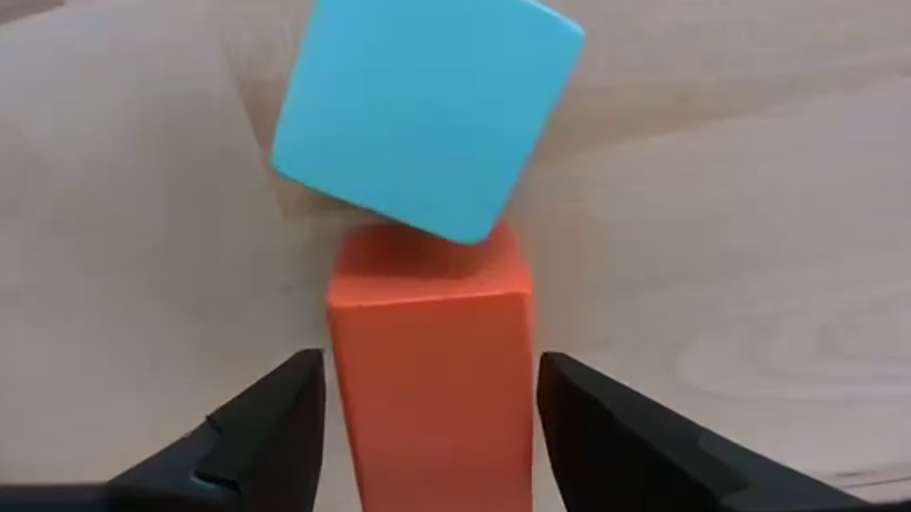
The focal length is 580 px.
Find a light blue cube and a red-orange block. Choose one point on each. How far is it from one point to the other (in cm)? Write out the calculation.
Light blue cube: pixel (438, 59), depth ≈ 6.5 cm
Red-orange block: pixel (431, 294), depth ≈ 7.8 cm
Gap in the image plane ≈ 2.7 cm
Depth gap = 7.8 - 6.5 = 1.3 cm
Straight-line distance = sqrt(gap in the image plane^2 + depth gap^2) = sqrt(2.7^2 + 1.3^2) = 3.0 cm
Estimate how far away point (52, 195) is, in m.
0.108
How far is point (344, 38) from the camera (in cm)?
6.4
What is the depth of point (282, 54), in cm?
9.5
